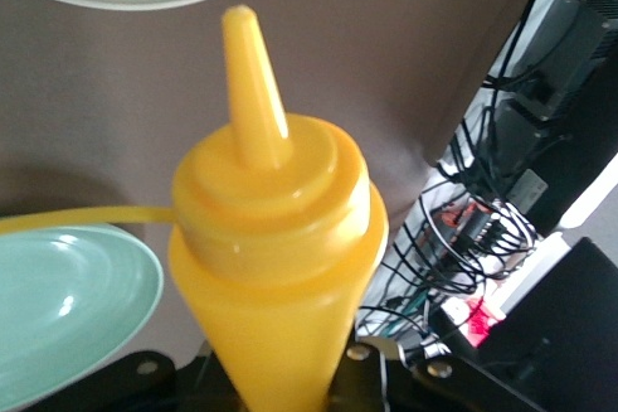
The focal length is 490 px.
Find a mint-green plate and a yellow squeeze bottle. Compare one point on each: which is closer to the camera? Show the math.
Mint-green plate: at (39, 304), depth ≈ 33.5 cm
Yellow squeeze bottle: at (277, 245), depth ≈ 8.3 cm
Compare the depths: 8.3 < 33.5
Closer: yellow squeeze bottle
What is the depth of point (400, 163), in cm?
50.9
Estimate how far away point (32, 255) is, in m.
0.30
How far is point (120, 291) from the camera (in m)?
0.37
